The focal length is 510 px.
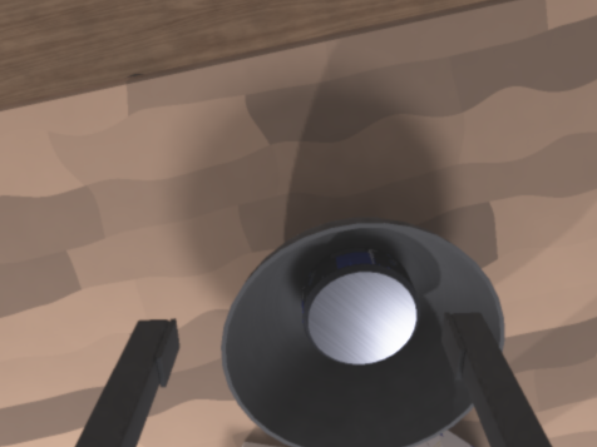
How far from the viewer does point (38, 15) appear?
0.983m

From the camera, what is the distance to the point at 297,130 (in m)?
0.352

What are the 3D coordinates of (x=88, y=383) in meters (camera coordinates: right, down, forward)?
(-0.172, 0.131, 0.435)

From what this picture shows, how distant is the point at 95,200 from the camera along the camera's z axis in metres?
0.370

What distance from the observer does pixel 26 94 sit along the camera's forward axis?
3.417 ft

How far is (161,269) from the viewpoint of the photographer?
393 mm

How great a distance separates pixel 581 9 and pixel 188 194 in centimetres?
29.1

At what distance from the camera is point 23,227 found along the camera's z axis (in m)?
0.378

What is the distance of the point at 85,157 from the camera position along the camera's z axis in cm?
35.7

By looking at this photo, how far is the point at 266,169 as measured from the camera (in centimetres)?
36.3

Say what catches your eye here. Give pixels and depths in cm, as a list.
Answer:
- bowl [353,395]: 40.7 cm
- can [359,306]: 36.0 cm

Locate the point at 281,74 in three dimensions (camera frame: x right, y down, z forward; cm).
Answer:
(-1.1, -9.8, 33.6)

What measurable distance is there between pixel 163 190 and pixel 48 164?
0.255 feet
